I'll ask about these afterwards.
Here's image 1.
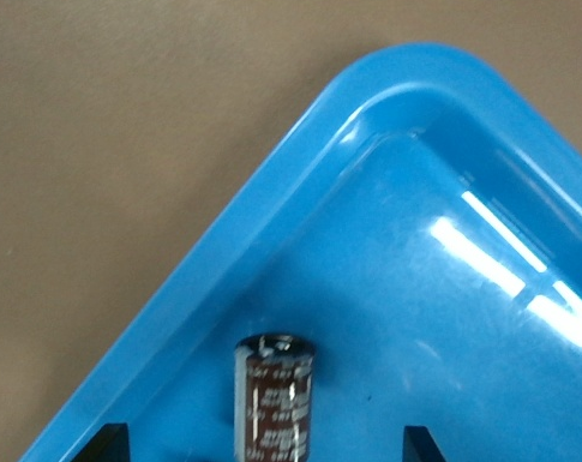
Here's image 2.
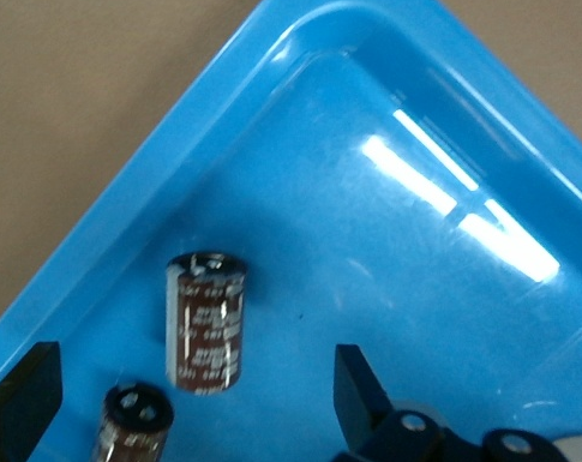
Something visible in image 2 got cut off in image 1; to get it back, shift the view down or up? Down.
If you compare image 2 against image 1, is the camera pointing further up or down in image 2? Down.
